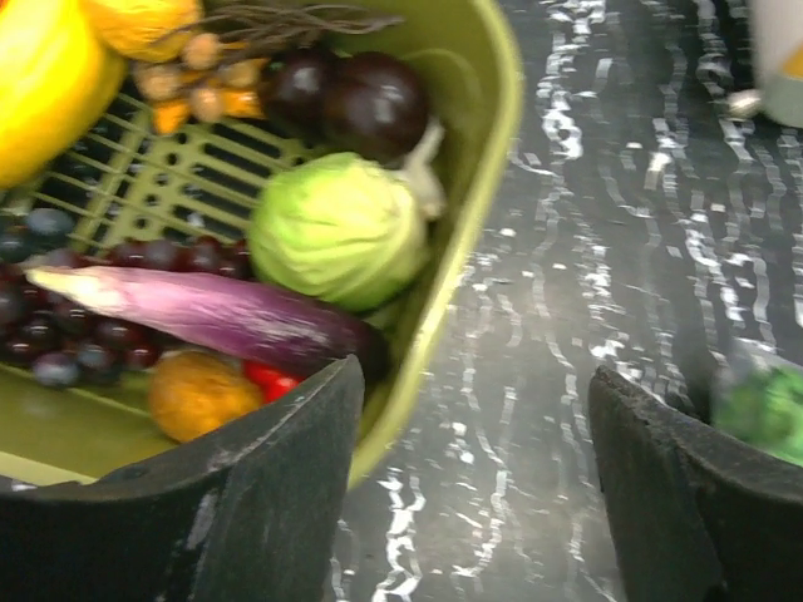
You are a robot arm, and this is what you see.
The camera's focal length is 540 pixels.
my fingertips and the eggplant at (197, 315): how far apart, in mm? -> That's about 172 mm.
